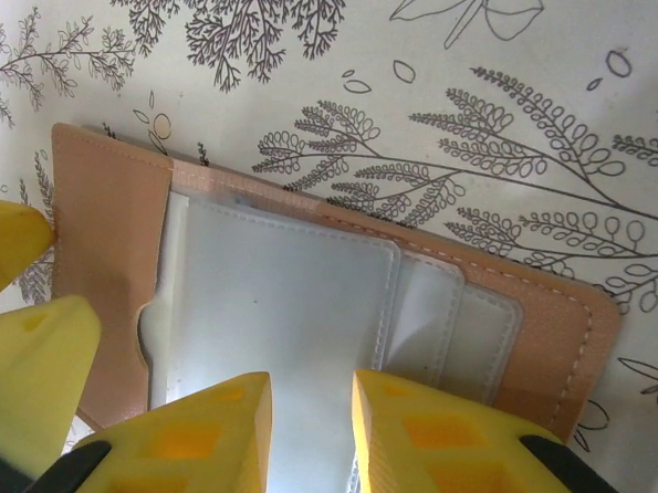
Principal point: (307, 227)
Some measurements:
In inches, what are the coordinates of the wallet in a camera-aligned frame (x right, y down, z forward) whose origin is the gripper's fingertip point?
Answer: [-1.0, -0.9, 0.9]
